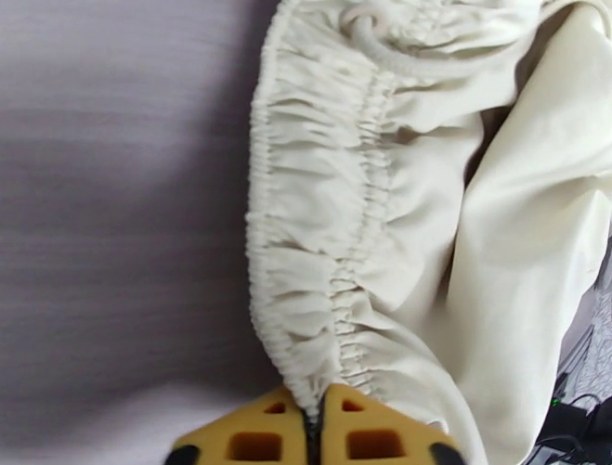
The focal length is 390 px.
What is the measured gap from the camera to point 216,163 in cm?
10.2

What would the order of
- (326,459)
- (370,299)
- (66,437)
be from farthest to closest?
(370,299)
(66,437)
(326,459)

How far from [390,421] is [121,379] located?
7.0cm

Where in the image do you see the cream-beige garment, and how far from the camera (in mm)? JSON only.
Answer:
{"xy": [493, 222], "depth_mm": 145}

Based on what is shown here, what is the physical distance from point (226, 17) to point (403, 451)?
0.114 metres

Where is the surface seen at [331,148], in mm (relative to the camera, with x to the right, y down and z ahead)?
(6, -21, 97)

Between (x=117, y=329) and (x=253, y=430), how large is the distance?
0.150 ft

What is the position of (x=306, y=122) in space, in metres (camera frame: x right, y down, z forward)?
(0.000, -0.027, 0.094)

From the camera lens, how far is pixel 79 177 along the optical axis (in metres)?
0.080

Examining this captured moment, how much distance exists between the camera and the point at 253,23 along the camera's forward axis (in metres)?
0.102

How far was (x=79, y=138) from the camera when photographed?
0.078 metres

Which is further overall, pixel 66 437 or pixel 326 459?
pixel 66 437

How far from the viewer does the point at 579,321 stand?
18.18 inches

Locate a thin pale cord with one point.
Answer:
(361, 32)

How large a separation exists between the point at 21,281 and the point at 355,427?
0.081m

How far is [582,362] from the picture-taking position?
58.1cm

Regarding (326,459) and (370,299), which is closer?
(326,459)

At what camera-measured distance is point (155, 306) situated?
9.6 cm

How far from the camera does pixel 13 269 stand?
0.234ft
